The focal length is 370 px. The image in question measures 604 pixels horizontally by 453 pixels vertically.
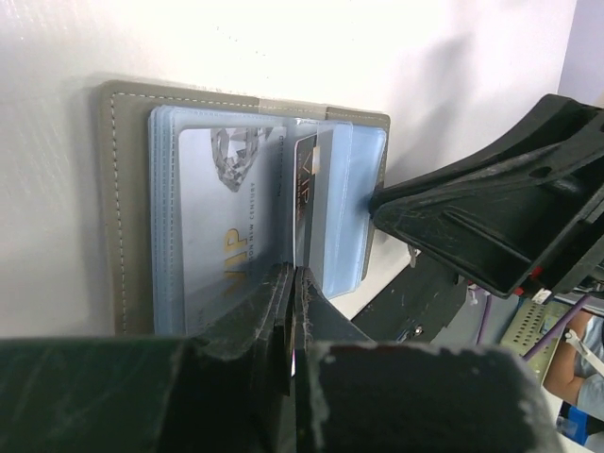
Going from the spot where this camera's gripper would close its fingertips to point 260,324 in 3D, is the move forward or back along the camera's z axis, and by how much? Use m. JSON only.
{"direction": "back", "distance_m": 0.065}

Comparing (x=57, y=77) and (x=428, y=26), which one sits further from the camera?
(x=428, y=26)

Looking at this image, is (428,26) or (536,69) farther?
(536,69)

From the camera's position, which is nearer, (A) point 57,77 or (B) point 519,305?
(A) point 57,77

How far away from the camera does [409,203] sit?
0.629 feet

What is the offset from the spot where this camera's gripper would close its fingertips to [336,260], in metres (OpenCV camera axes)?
(0.021, 0.000, 0.055)

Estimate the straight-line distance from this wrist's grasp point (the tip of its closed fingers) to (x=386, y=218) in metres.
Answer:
0.070

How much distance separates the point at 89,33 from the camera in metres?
0.098

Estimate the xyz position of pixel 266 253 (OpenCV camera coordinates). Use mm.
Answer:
(-17, 10, 158)

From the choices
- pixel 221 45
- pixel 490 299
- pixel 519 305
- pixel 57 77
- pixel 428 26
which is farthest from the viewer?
pixel 519 305

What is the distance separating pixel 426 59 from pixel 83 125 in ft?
0.679

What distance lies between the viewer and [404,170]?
250mm

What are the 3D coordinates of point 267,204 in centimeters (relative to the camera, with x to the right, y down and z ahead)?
(-1.6, -1.1, 15.2)

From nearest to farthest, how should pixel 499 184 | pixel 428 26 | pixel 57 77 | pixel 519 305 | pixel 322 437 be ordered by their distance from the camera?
1. pixel 322 437
2. pixel 57 77
3. pixel 499 184
4. pixel 428 26
5. pixel 519 305

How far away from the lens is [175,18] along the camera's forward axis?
0.114 metres

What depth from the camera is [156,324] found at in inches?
5.15

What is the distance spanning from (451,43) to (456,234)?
0.146 metres

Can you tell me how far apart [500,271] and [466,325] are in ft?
1.060

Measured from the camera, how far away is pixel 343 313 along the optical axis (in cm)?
24.0

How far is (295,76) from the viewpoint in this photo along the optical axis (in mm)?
157

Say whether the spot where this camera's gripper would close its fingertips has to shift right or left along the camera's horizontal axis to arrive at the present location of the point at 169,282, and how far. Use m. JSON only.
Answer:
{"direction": "left", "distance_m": 0.042}

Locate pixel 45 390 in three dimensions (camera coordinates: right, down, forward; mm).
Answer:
(-22, 13, 31)

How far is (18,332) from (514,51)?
433 millimetres

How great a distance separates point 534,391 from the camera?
0.112 ft

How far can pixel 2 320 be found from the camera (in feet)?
0.330

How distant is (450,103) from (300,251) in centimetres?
18.4
